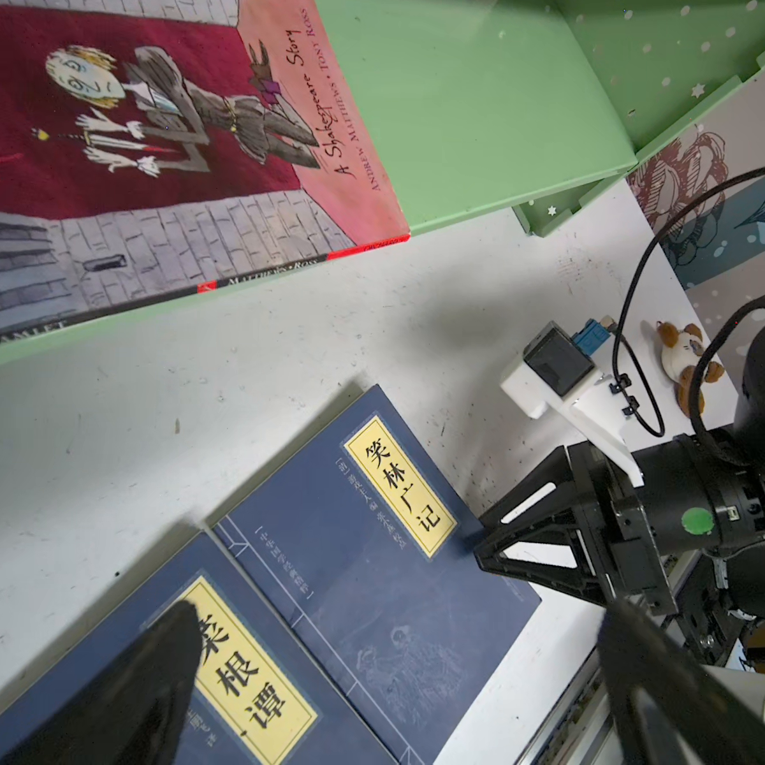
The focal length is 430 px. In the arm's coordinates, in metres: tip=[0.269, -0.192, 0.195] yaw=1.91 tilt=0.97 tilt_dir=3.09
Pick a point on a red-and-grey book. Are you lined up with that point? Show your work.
Red-and-grey book: pixel (54, 132)
Going straight down, the gripper lands at: (243, 592)
Offset right in the picture ≈ -0.097 m
Offset up in the picture ≈ 0.130 m
Picture right, in the arm's axes = (cos(yaw), sin(yaw)) = (cos(1.91), sin(1.91)) = (-0.333, 0.943)
Picture up, in the arm's axes = (-sin(yaw), cos(yaw)) = (-0.943, -0.333)
Move = offset right × picture right + offset up × picture up = -0.097 × (-0.333, 0.943) + 0.130 × (-0.943, -0.333) = (-0.090, -0.135) m
New position = tip + move = (0.269, -0.192) + (-0.090, -0.135) = (0.179, -0.327) m
Distance to move = √((-0.090)² + (-0.135)²) = 0.162 m
Lined up (within 0.02 m)? 0.162 ≥ 0.02, so no
